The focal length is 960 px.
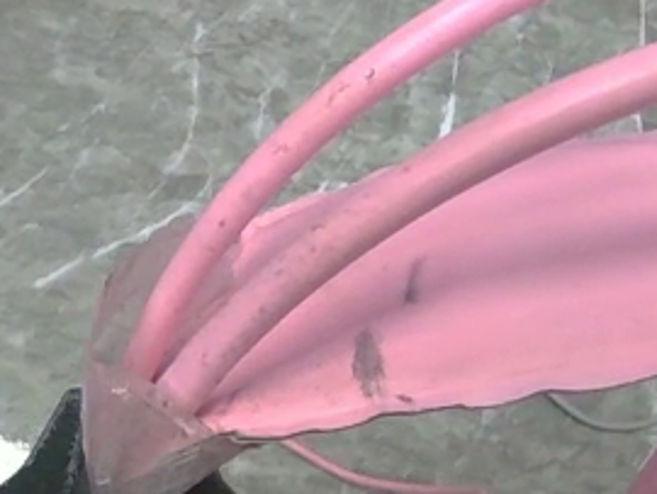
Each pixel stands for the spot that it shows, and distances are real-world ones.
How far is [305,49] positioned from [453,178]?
1.327ft

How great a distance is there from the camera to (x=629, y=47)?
1.751 feet

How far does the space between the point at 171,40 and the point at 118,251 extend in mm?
116

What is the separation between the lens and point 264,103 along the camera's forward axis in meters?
0.47

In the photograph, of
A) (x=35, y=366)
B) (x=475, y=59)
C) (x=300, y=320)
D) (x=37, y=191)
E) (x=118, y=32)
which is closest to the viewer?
(x=300, y=320)

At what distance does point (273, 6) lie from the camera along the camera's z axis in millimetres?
494

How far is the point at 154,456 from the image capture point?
0.331ft

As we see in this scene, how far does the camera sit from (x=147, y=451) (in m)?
0.10

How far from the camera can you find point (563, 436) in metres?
0.44

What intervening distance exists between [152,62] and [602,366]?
40.2cm

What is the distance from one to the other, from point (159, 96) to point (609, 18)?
0.24 m

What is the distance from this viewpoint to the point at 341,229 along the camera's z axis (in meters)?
0.10

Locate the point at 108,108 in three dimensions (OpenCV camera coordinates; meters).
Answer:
(-0.106, -0.067, 0.452)

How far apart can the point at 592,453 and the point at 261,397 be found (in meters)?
0.38

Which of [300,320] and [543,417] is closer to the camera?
[300,320]

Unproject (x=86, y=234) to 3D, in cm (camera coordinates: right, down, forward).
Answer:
(-11.1, -0.6, 42.7)

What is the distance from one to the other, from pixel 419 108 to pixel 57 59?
0.18 m

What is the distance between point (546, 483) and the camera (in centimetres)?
43.4

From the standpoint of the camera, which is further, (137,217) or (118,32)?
(118,32)

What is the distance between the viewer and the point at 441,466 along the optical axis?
0.43 metres

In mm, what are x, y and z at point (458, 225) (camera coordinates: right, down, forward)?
(14, -2, 107)

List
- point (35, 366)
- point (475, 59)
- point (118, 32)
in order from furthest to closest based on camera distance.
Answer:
point (475, 59)
point (118, 32)
point (35, 366)

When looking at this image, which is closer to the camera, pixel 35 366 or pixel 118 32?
pixel 35 366
